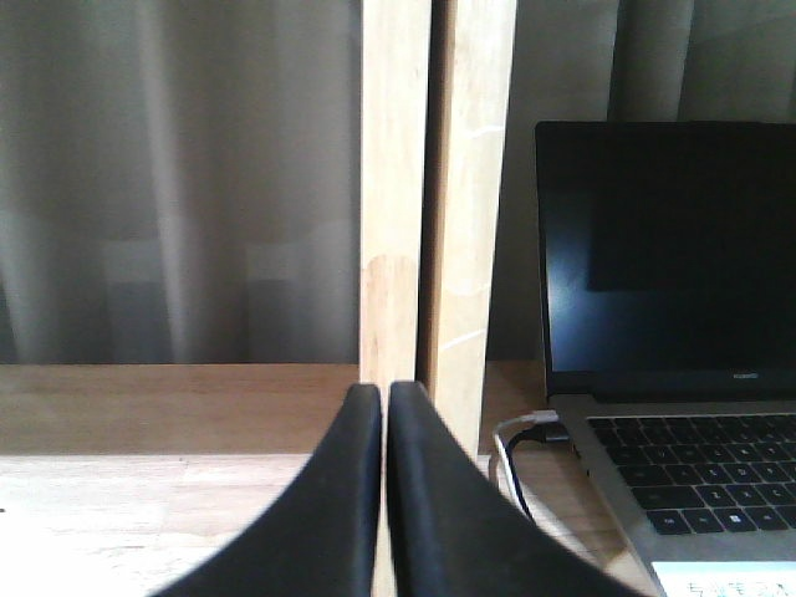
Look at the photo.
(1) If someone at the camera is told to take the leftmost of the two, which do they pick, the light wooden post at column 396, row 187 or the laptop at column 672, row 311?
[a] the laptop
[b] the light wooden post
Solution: [b]
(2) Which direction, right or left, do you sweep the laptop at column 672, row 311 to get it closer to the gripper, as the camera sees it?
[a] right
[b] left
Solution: [b]
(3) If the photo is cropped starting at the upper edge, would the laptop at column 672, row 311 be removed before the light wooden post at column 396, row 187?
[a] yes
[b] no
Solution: [b]
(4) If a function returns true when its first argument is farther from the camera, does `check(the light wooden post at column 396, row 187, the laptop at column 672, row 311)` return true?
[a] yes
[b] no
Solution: [b]
